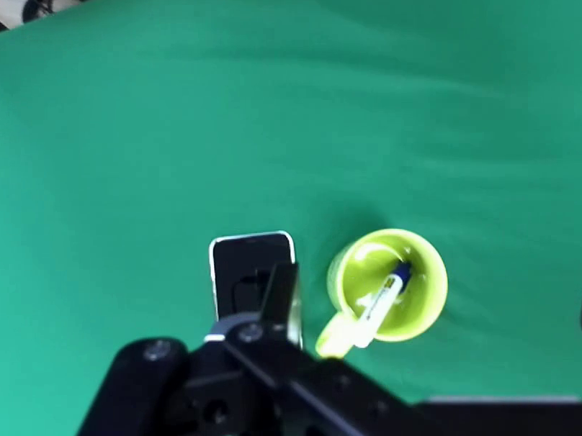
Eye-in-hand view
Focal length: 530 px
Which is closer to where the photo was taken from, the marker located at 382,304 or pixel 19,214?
the marker located at 382,304

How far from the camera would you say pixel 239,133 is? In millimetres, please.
501 mm

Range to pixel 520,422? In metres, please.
0.087 m

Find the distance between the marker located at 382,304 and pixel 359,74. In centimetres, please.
23.5 cm

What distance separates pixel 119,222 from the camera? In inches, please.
19.3 in

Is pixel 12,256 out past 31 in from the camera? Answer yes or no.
no

